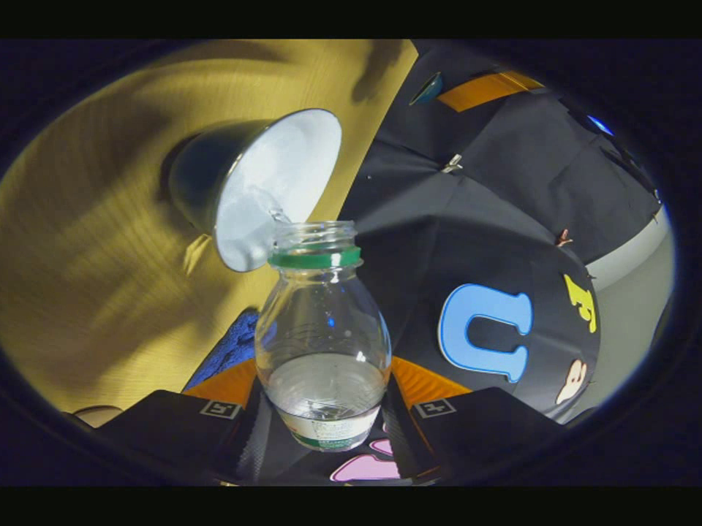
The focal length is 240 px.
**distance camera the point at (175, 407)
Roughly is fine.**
Roughly 56 millimetres

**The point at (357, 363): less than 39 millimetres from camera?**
Nope

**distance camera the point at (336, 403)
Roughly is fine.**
Roughly 85 millimetres

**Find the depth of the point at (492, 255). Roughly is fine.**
Roughly 601 millimetres

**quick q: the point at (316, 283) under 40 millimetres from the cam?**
Nope

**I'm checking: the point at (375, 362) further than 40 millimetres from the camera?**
Yep

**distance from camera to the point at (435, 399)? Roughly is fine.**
Roughly 84 millimetres

